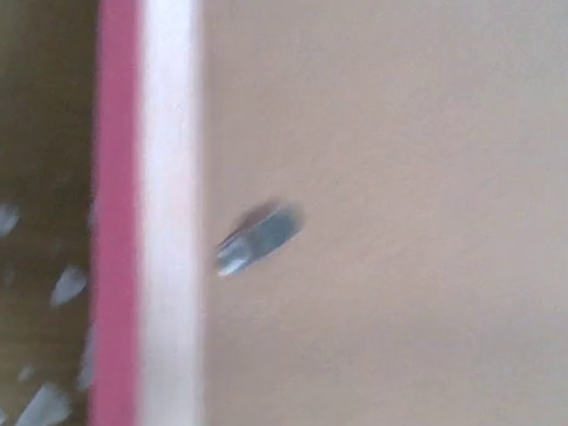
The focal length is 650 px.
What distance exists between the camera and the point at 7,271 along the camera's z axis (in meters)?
0.181

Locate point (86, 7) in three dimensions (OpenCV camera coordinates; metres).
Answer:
(-0.062, -0.065, 0.207)

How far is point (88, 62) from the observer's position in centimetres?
20.5

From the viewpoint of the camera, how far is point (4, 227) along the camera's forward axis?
182mm

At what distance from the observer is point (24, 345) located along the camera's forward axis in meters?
0.181

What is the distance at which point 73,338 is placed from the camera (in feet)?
0.623

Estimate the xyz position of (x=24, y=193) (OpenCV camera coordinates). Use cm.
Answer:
(-7.7, -0.6, 18.7)

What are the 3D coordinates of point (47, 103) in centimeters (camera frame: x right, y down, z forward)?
(-7.2, -3.3, 19.5)

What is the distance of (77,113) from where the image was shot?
0.200 metres

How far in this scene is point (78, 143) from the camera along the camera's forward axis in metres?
0.200

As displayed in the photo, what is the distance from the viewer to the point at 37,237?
18.8 centimetres

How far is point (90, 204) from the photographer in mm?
199
